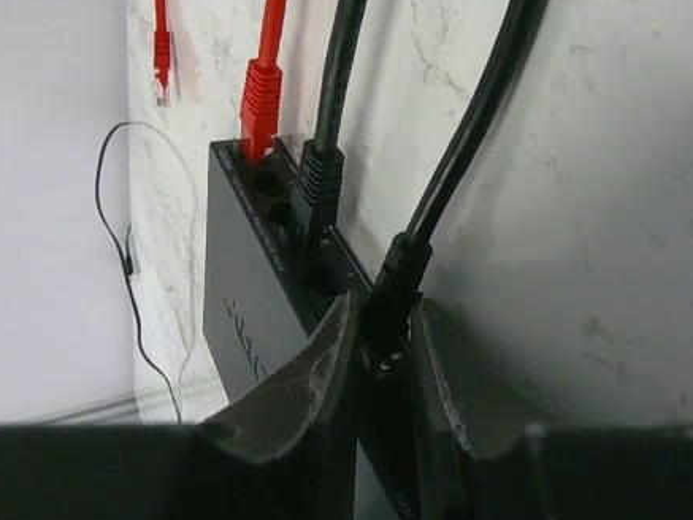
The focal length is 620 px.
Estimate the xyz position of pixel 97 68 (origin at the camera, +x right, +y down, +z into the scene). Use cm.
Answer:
(-21.1, -16.3, 53.4)

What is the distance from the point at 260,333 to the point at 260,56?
86 millimetres

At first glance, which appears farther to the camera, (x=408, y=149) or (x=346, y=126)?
(x=346, y=126)

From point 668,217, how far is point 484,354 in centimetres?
5.7

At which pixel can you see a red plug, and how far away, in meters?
[260,103], 0.195 meters

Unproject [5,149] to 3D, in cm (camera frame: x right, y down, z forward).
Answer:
(-30.3, -9.9, 57.0)

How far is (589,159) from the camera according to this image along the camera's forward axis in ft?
0.317

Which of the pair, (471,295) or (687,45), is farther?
(471,295)

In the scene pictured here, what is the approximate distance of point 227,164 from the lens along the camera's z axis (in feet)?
0.674

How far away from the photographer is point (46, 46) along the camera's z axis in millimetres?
500

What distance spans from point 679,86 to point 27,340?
0.880 meters

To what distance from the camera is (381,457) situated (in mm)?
138

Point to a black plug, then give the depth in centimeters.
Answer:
(321,183), 16.8 centimeters

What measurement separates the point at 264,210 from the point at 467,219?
7.9cm

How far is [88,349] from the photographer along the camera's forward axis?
900 millimetres

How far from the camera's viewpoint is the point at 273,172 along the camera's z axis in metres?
0.202

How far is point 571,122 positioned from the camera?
3.89 inches

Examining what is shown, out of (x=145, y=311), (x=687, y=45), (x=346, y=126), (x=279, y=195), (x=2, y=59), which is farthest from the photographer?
(x=145, y=311)

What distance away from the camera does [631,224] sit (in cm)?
9.2
